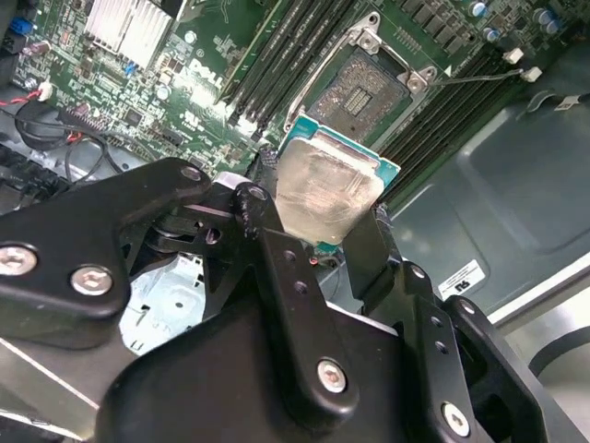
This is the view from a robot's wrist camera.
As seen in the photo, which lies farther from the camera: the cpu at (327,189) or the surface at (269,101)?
surface at (269,101)
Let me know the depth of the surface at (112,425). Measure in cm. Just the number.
4.8
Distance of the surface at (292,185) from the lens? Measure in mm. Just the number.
144
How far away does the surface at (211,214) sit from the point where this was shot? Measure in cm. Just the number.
10.4
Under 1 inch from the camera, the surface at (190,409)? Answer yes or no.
No
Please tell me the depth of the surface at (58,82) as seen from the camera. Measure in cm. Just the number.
26.9
